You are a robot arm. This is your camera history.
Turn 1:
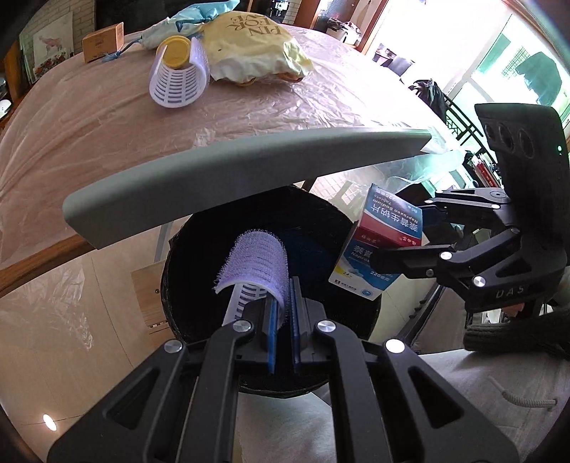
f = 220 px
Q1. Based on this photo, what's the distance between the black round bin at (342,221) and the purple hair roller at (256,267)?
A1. 17.0 cm

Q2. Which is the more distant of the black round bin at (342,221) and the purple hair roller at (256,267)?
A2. the black round bin

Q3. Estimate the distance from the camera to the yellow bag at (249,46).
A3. 13.1 cm

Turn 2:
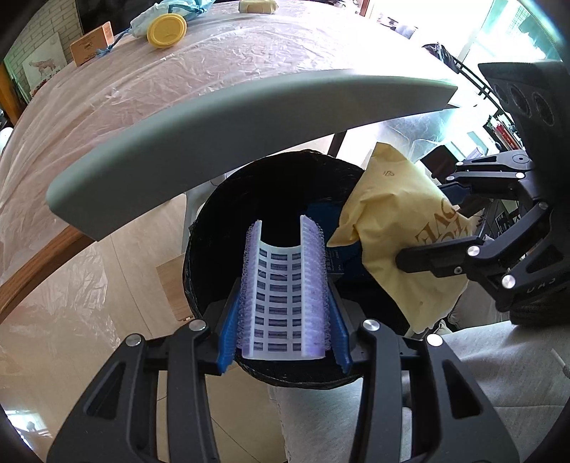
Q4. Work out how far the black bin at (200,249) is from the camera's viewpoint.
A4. 18.0 cm

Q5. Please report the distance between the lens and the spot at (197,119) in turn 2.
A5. 6.3 cm

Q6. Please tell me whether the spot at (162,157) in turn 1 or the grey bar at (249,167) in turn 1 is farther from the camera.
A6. the grey bar at (249,167) in turn 1

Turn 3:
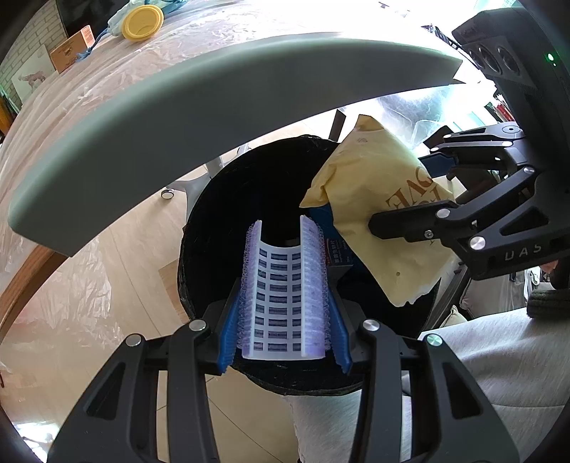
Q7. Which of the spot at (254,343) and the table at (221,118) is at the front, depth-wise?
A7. the table at (221,118)

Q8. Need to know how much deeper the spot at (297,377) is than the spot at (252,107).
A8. 7.2 cm

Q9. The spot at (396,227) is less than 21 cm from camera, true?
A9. yes

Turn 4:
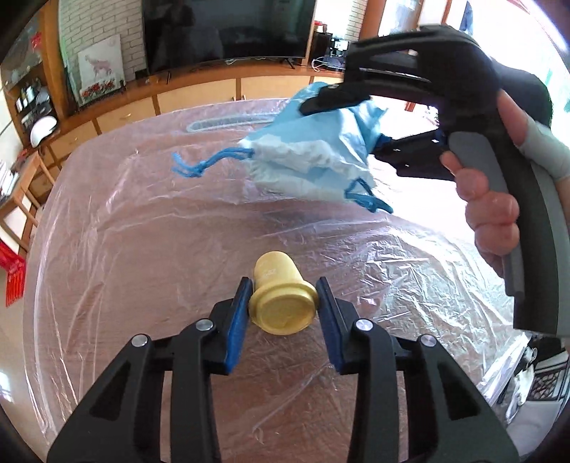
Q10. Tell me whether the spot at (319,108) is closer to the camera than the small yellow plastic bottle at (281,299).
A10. no

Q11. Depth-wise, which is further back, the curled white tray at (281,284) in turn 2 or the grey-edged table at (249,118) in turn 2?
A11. the curled white tray

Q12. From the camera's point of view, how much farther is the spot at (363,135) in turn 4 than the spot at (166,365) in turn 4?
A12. 8.2 cm

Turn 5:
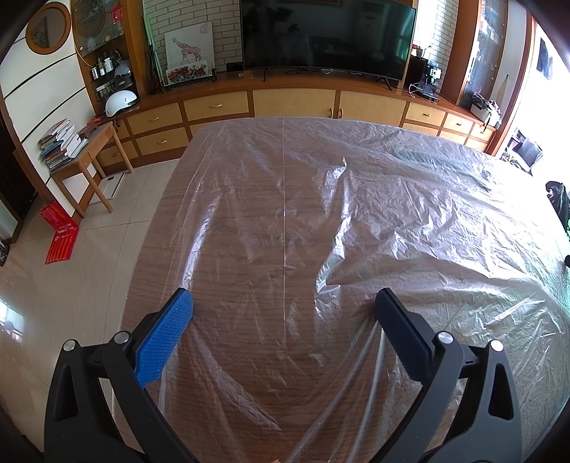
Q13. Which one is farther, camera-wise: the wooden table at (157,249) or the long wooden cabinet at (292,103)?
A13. the long wooden cabinet

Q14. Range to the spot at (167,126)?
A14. 125.0 cm

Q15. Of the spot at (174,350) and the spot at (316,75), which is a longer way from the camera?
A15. the spot at (316,75)

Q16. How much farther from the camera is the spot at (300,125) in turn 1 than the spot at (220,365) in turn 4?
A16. 7.7 cm

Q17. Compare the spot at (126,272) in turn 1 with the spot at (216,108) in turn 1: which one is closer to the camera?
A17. the spot at (216,108) in turn 1

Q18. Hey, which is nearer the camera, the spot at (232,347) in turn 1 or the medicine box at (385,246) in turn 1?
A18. the spot at (232,347) in turn 1

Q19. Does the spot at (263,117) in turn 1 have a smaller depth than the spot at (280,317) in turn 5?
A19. no

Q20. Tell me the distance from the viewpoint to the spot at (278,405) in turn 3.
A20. 68.7 cm

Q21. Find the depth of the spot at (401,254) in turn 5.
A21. 12.2 cm

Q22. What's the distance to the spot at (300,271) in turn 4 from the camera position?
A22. 14.4 cm

